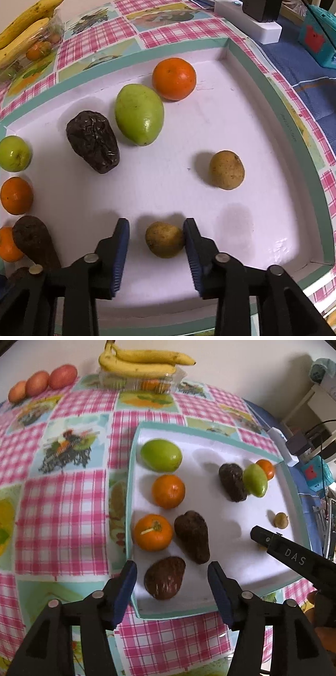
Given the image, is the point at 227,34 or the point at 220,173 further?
the point at 227,34

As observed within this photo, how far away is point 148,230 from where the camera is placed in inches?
4.33

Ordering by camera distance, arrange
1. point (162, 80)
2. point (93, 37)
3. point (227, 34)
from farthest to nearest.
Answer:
1. point (93, 37)
2. point (227, 34)
3. point (162, 80)

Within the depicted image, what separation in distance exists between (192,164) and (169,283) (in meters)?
0.09

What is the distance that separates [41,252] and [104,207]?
2.64 inches

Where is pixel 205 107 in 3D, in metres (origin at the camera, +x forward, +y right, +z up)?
(0.160, 0.034, 0.055)

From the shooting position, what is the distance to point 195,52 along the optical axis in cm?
16.9

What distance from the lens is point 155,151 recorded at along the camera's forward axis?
15.0cm

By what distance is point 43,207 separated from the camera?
14.3cm

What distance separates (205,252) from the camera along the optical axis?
7.7 centimetres

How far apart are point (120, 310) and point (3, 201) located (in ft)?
0.47

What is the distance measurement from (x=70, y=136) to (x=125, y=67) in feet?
0.31

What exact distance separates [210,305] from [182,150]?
125mm

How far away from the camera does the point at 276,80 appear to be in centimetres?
16.9

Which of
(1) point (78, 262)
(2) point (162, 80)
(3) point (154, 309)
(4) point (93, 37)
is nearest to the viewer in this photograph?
(1) point (78, 262)

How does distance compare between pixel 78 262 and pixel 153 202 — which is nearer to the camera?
pixel 78 262

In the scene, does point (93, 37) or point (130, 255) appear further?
point (93, 37)

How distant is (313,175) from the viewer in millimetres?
108

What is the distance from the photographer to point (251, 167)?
13.8 centimetres

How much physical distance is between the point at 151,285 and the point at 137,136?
0.359ft

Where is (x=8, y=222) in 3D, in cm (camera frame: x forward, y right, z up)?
(14.1, -17.4, -5.9)

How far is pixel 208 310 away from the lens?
0.336 ft

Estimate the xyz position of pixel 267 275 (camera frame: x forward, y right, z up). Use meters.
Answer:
(0.058, 0.041, -0.042)
